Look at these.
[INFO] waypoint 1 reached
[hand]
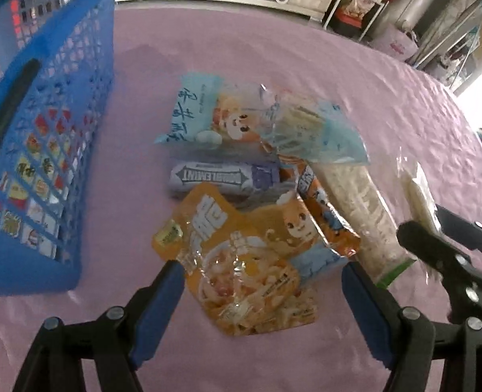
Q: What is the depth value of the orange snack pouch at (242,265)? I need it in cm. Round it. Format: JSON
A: {"value_cm": 14}
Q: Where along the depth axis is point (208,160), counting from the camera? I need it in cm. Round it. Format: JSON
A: {"value_cm": 17}
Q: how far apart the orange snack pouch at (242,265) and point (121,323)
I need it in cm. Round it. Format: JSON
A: {"value_cm": 8}
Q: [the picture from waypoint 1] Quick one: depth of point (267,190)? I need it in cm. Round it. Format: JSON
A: {"value_cm": 17}
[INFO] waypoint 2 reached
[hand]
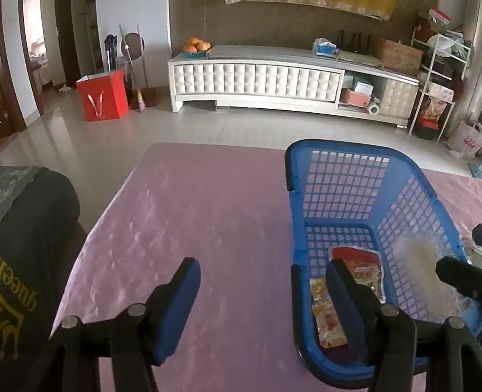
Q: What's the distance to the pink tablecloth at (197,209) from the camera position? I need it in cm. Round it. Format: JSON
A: {"value_cm": 38}
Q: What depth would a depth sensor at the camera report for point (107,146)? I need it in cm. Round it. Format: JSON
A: {"value_cm": 138}
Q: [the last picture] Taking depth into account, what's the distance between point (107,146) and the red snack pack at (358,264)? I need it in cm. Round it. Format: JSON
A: {"value_cm": 154}
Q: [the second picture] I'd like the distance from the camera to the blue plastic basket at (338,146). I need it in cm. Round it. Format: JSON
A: {"value_cm": 29}
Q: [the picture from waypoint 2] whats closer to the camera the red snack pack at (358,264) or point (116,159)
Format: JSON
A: {"value": "red snack pack at (358,264)"}
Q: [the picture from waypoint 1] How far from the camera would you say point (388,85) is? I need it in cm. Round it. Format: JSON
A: {"value_cm": 31}
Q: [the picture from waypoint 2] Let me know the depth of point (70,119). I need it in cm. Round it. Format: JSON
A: {"value_cm": 176}
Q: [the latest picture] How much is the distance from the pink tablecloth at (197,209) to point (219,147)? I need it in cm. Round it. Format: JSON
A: {"value_cm": 18}
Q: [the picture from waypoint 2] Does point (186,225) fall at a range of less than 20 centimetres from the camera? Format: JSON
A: {"value": false}
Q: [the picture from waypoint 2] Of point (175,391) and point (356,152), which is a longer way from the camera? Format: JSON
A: {"value": "point (356,152)"}
